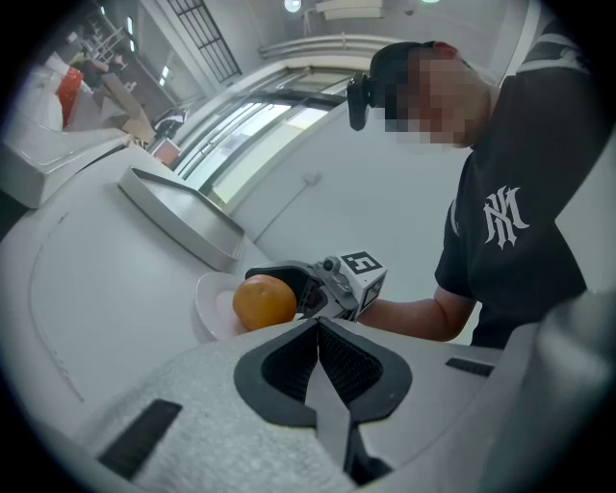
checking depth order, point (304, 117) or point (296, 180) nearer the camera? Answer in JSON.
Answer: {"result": "point (296, 180)"}
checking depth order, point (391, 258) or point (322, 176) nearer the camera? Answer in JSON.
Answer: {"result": "point (391, 258)"}
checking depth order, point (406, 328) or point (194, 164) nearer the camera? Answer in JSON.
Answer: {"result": "point (406, 328)"}
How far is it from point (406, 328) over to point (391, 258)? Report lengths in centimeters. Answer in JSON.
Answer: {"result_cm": 45.8}
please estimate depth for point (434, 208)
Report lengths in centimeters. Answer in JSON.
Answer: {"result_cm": 64.3}
